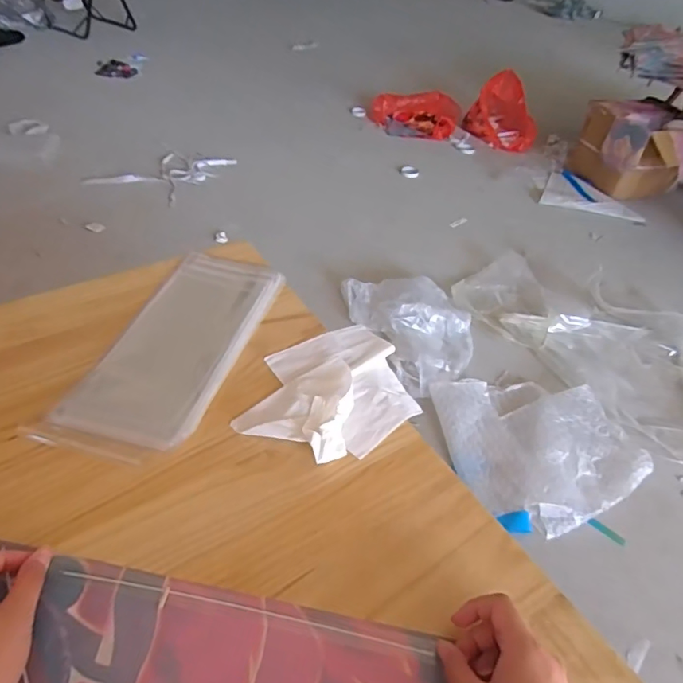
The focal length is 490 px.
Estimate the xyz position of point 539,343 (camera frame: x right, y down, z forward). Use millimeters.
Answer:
(570, 6, 1415)

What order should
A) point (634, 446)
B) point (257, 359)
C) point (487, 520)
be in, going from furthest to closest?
point (634, 446)
point (257, 359)
point (487, 520)

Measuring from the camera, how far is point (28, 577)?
0.411m

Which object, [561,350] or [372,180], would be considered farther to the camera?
[372,180]

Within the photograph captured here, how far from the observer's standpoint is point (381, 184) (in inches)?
81.94

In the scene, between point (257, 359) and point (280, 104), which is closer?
point (257, 359)

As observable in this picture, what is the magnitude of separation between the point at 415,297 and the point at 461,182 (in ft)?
2.865

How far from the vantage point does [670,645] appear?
0.895 m

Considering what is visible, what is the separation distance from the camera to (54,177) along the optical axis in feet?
6.092

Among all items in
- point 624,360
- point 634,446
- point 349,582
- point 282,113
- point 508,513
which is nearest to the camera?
point 349,582

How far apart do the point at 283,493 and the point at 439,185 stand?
1797mm

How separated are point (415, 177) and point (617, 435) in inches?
52.57

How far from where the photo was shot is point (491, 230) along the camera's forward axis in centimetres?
190.2

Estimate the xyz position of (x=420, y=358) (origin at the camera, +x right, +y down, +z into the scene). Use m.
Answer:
(0.205, 0.044, 1.271)

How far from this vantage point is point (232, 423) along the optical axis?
0.562 metres

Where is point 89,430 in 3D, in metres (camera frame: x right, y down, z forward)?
(-0.277, 0.097, 0.539)

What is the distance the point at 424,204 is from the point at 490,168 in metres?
0.417

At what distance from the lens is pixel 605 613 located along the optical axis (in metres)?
0.934

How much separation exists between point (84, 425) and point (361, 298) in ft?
3.293

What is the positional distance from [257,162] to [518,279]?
1.233m

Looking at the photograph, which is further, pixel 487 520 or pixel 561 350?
pixel 561 350

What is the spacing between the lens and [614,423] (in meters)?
1.221

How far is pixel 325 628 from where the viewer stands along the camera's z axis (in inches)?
16.65
